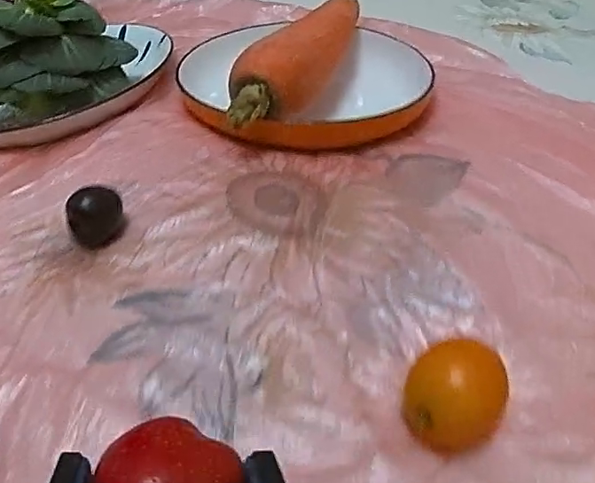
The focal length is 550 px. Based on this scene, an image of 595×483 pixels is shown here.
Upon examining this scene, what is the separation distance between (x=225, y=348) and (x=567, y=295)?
6.03 inches

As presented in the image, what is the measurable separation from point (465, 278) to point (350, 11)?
9.94 inches

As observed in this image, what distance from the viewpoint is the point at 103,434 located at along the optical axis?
0.565 ft

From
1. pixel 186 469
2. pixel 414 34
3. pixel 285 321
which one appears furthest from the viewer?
pixel 414 34

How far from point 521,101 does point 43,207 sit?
1.026 feet

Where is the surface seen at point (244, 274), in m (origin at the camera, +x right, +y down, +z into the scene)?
(-0.023, 0.014, 0.233)

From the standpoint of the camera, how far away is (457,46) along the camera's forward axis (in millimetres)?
410

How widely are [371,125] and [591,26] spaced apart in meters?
0.400

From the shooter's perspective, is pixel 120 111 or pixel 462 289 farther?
pixel 120 111

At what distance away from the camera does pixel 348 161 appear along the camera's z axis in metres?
0.299

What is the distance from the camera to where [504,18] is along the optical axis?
1.613 feet

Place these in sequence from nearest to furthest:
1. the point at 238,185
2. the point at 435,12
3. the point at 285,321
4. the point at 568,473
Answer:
the point at 568,473 < the point at 285,321 < the point at 238,185 < the point at 435,12

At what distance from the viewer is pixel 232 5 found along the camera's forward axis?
0.463 m

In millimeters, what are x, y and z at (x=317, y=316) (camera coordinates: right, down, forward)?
(8, 29, 215)

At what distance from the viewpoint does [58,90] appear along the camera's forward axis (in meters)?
0.312

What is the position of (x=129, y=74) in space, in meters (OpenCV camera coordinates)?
(-0.115, -0.123, 0.369)

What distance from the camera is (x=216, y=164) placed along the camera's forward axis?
0.966 feet

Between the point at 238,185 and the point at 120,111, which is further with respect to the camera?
the point at 120,111

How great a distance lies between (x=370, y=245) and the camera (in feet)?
0.806

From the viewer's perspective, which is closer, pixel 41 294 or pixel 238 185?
pixel 41 294

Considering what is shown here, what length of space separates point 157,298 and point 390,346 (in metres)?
0.097

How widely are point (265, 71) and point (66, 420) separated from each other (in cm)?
21.0

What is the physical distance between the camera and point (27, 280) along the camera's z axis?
0.745 ft
